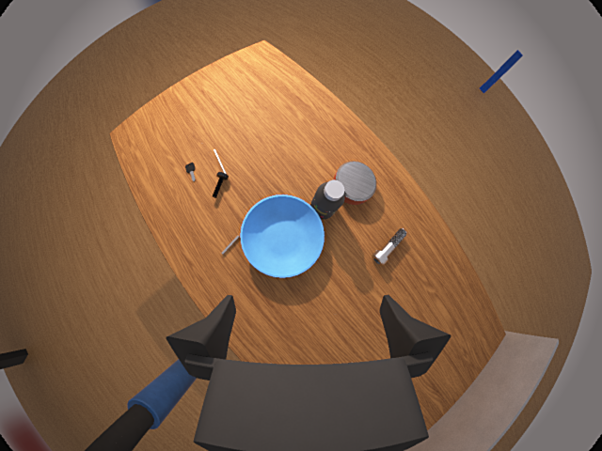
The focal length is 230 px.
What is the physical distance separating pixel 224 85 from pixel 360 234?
493 millimetres

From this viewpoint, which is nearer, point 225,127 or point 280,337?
point 280,337

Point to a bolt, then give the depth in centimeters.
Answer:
(388, 248), 41.3 centimeters

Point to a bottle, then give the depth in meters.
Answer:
[328, 198], 0.348 meters

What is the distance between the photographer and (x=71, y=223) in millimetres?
1211

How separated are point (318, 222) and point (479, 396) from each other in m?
0.62

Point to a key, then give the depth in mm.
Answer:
(191,170), 429 mm

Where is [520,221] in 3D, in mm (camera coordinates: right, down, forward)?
(2337, -45, 1622)

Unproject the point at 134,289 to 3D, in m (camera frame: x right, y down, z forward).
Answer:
(-1.111, 0.431, 1.201)

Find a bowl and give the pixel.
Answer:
[282, 236]

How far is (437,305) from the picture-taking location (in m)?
0.42

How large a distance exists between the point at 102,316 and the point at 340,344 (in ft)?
5.75

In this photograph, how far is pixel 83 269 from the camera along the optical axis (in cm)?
116.4

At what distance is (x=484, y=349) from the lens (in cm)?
41.2

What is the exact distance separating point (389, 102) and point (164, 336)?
8.150 ft

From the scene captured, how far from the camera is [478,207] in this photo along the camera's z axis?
1570mm

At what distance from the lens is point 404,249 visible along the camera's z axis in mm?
442

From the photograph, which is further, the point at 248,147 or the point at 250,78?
the point at 250,78

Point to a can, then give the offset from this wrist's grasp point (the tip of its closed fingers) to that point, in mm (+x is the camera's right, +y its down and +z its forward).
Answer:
(356,181), offset (102, -135, 283)

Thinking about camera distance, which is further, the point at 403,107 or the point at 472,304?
the point at 403,107

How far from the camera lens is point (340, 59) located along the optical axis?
1.74 m

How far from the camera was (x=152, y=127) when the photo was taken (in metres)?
0.44
